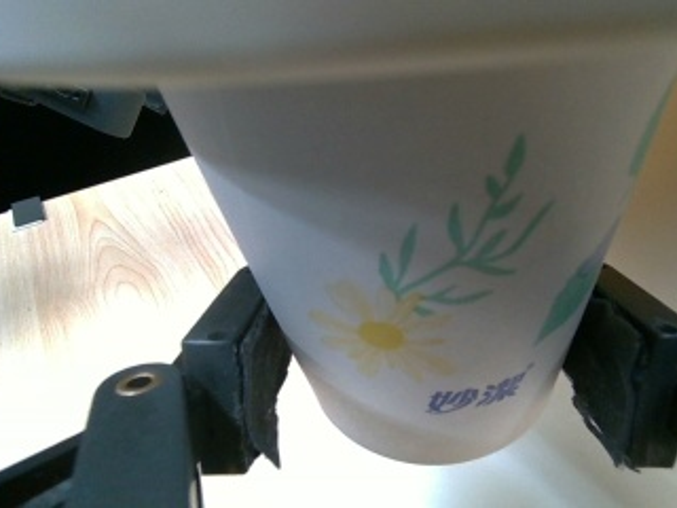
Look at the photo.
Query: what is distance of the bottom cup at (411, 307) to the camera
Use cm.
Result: 5.6 cm
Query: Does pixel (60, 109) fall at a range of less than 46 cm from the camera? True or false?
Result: true
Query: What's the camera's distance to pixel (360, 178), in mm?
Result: 45 mm
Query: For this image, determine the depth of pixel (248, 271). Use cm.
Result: 9.1 cm
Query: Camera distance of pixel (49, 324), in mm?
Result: 271 mm
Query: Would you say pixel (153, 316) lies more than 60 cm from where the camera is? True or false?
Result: false
